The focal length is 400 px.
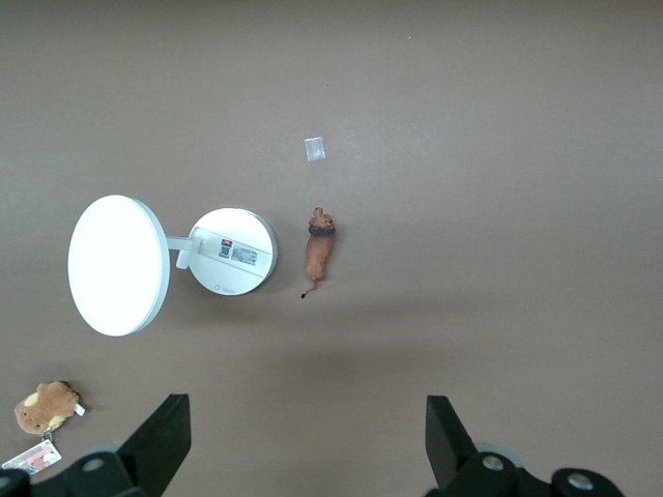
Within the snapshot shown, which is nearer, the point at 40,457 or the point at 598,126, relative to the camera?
the point at 598,126

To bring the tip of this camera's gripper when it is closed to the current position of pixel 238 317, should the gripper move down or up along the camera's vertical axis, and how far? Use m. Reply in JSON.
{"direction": "down", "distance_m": 0.030}

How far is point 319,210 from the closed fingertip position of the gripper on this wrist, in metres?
0.344

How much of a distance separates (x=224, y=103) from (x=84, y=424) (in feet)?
1.702

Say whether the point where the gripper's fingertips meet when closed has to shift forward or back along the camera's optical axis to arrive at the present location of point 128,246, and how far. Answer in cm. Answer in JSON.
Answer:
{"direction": "forward", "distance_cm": 15.8}

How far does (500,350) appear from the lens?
0.562 m

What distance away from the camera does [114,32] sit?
54.6 centimetres

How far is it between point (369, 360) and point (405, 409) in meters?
0.089

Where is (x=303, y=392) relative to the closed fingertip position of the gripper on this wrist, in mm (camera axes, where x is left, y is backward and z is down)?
(36, -416, 140)

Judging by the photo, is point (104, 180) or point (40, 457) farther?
point (40, 457)

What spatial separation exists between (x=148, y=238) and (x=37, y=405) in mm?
435

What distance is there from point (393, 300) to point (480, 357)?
14.8 centimetres

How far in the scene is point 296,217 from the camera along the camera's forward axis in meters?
0.558

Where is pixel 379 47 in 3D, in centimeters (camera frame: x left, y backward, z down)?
(-6.0, -53.2, -27.5)

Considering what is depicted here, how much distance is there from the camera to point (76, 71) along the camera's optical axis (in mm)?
553

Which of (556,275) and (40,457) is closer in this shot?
(556,275)

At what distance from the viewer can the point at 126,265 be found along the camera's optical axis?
1.062 feet

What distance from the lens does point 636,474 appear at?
569 mm

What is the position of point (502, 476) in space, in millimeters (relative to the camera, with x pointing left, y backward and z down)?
(-42, -99, 56)

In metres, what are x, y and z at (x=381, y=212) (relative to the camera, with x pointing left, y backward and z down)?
(-0.065, -0.553, -0.055)

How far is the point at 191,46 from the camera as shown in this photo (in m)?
0.543

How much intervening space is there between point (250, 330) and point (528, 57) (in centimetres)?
53.1

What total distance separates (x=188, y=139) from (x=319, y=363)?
36.6 centimetres

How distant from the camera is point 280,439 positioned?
588 mm

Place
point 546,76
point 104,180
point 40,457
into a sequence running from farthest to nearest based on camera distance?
point 40,457
point 104,180
point 546,76

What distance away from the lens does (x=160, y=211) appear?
0.566m

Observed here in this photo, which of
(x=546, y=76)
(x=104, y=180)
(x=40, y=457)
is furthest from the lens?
(x=40, y=457)
